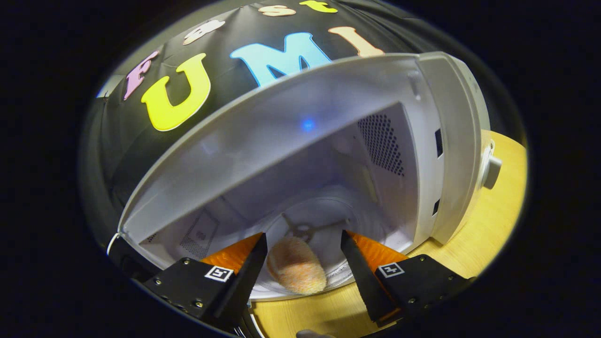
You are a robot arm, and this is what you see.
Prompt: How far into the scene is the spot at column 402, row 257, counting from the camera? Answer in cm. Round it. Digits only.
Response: 8

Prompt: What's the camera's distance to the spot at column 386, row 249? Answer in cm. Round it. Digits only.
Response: 9

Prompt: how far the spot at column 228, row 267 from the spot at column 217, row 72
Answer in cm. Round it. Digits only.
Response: 60

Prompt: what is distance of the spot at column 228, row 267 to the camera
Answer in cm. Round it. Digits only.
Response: 8

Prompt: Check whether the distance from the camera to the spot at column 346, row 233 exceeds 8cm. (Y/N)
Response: Y

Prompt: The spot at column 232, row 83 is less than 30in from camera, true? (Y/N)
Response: Y

